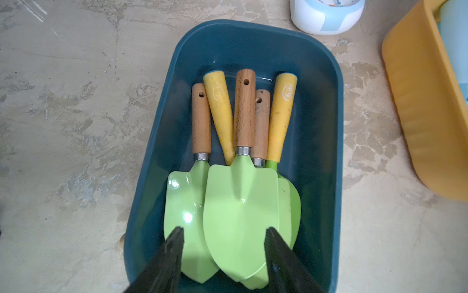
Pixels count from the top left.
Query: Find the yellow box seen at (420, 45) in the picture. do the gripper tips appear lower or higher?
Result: Lower.
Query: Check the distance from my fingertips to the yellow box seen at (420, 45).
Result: 27.4 cm.
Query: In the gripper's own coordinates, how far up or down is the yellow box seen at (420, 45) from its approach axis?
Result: Up 9.6 cm.
